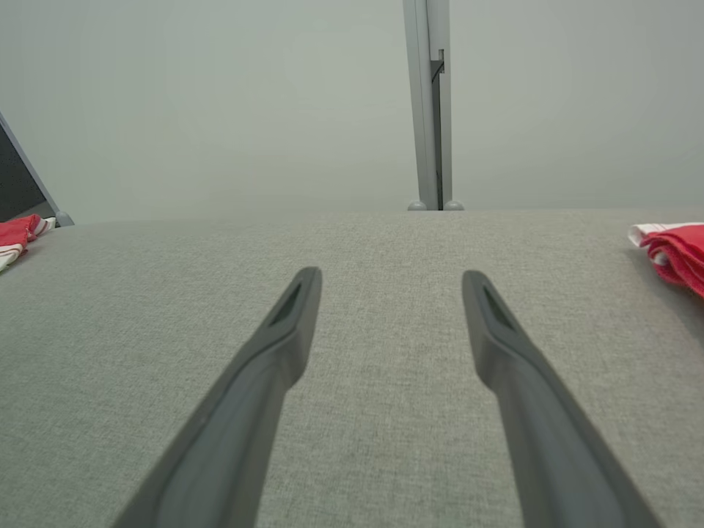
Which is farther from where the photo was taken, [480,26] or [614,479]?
[480,26]

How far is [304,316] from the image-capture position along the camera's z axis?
9.3 cm

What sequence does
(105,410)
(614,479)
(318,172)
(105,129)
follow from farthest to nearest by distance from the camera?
(105,129), (318,172), (105,410), (614,479)

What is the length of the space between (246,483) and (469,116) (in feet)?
2.083

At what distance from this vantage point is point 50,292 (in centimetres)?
37.3

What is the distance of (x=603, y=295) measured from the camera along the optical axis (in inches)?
9.03

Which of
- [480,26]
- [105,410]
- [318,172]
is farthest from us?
[318,172]

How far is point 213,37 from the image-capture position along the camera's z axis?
2.124 feet

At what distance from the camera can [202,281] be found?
335mm

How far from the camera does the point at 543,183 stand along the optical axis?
0.605 m

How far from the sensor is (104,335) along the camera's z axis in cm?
29.1

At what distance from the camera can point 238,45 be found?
2.103 feet

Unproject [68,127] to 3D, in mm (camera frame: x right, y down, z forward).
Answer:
(-646, -311, 864)

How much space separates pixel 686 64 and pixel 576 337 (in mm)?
541

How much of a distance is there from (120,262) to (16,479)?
0.242 meters

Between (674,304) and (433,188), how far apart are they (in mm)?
506

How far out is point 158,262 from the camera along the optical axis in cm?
38.6

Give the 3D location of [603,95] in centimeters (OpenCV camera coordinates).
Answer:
(38.8, -26.3, 50.1)

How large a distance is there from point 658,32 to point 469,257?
486 millimetres

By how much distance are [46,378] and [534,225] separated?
41.3 cm

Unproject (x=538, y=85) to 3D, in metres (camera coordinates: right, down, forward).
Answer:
(0.293, -0.283, 0.525)

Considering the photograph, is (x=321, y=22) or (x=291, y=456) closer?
(x=291, y=456)

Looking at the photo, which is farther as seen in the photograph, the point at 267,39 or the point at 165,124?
the point at 165,124
